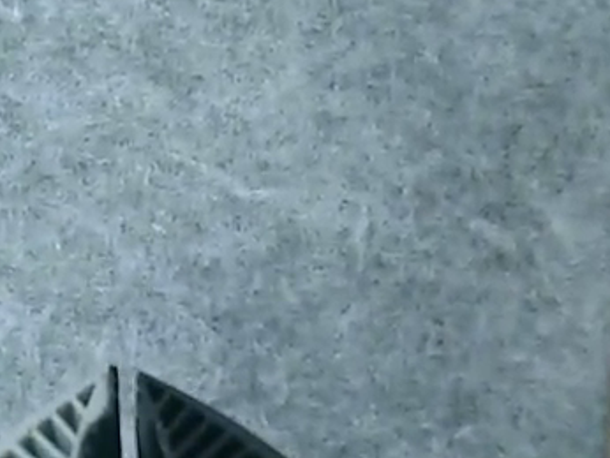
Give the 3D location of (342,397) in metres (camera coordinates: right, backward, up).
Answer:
(0.008, -0.170, -0.036)

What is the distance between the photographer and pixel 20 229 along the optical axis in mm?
164

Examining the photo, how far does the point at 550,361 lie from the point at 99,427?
10.5 cm

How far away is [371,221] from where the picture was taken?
0.18m

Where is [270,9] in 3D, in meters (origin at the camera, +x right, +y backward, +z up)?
(-0.008, -0.182, 0.048)

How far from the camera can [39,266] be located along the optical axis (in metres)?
0.16

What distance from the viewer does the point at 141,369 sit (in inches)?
6.43

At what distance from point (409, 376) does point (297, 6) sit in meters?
0.09

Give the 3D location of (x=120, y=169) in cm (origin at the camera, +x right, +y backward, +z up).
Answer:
(-4.0, -17.0, 1.3)

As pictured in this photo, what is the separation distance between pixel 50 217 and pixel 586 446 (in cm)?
12.6

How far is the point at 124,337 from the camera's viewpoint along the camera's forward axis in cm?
16.4

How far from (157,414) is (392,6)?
0.11m

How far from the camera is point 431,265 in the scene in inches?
7.01

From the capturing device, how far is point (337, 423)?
16.9 cm

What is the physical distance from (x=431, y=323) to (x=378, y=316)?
0.01m

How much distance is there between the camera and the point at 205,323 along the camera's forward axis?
16.7 cm

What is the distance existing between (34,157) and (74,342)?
41 millimetres

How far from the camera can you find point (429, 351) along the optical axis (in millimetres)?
175
